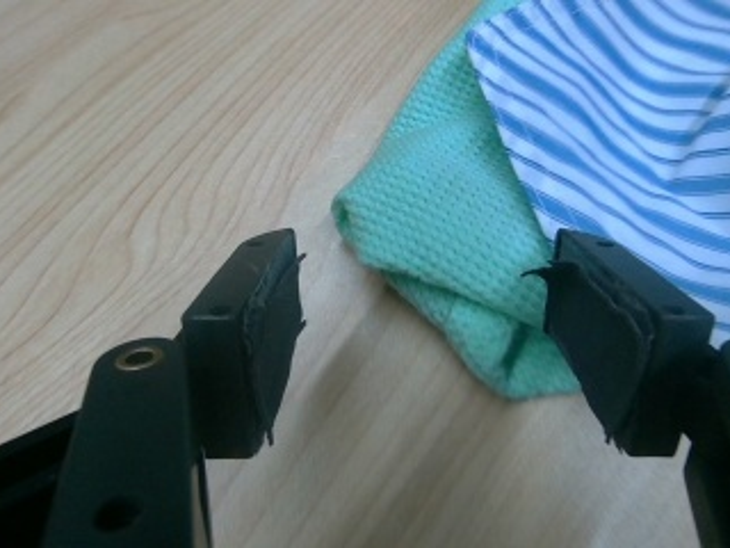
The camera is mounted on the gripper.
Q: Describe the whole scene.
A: A green textured cloth and a blue-and-white striped cloth lie together on a light wood-grain surface. The striped one partly overlaps the green one toward the upper right. Two black gripper fingers with frayed pads reach in from the left and right.
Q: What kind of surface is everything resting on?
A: It is a light surface with a wood-grain pattern.
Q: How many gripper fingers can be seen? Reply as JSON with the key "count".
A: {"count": 2}
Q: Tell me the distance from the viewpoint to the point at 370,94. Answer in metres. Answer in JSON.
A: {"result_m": 0.158}
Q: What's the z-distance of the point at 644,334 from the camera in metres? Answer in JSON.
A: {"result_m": 0.068}
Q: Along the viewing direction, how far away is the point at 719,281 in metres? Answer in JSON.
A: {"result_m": 0.103}
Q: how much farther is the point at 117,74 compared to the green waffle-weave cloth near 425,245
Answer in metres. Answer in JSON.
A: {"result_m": 0.055}
